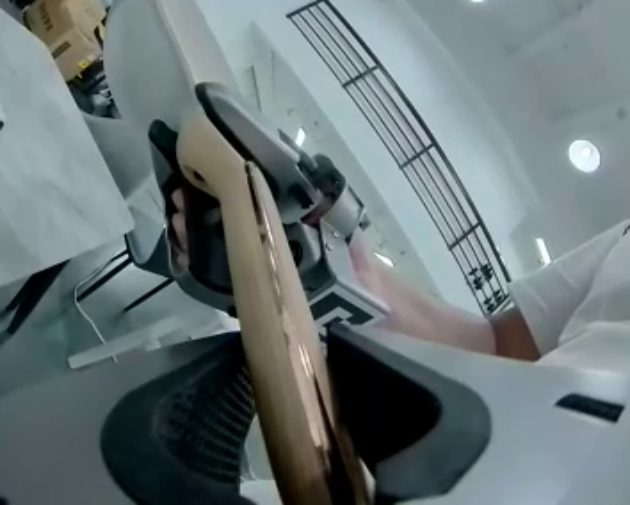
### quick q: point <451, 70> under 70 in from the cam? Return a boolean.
False

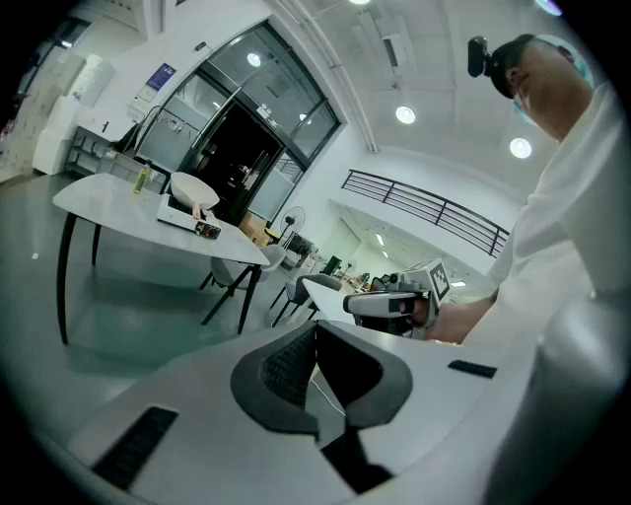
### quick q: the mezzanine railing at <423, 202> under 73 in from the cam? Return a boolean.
False

